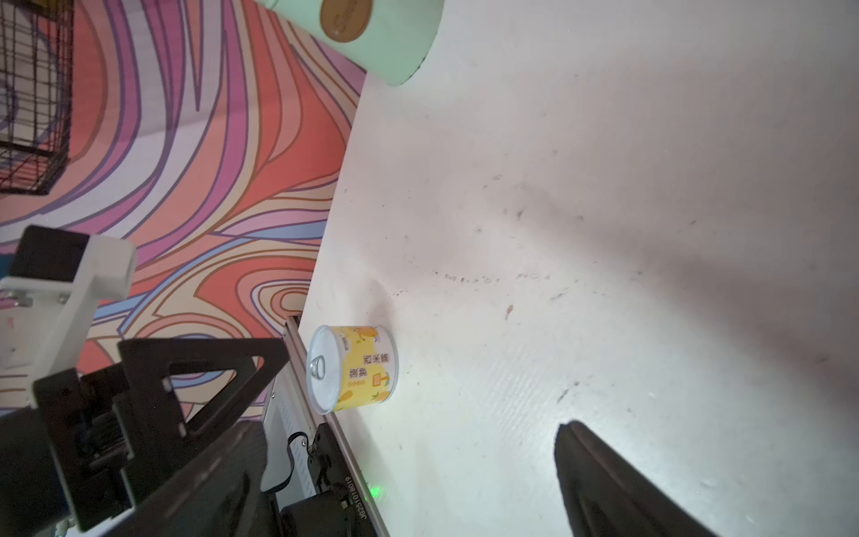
How far forward of the tool tip is the can at 353,364, along the tool axis? A rough figure will do.

about 14 cm

does the tool need to go right to center on the can at 353,364
Yes or no?

no

